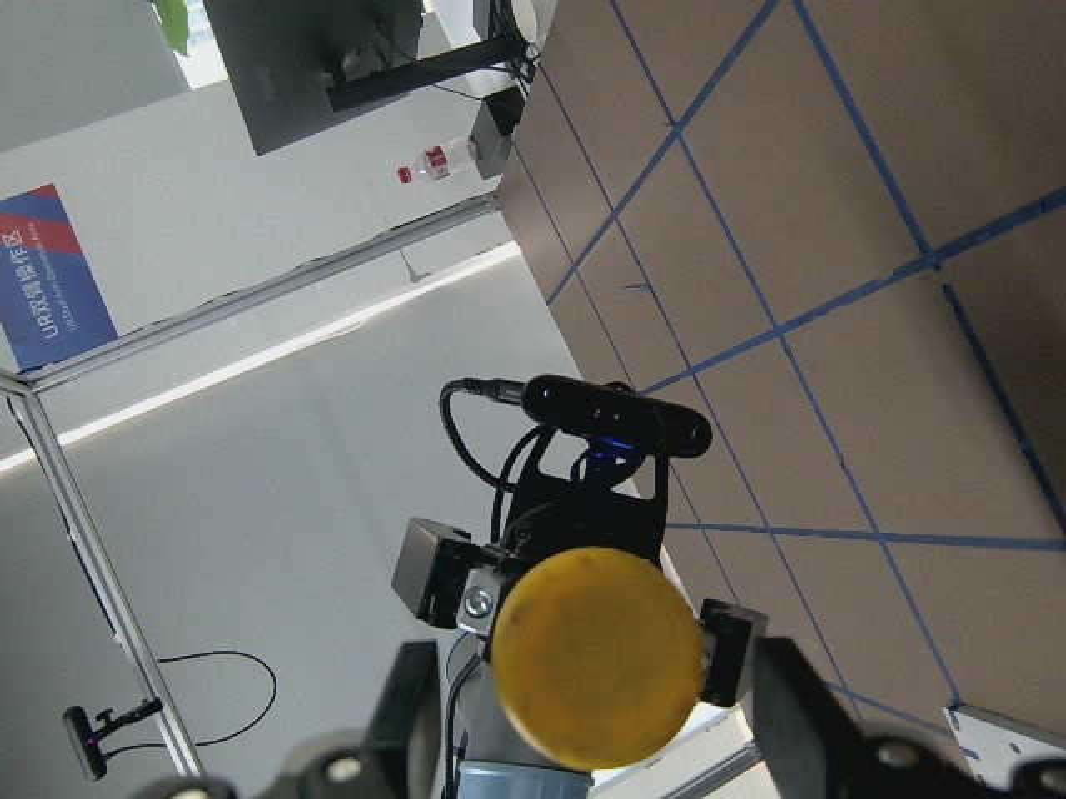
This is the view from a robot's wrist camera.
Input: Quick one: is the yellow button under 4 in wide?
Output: Yes
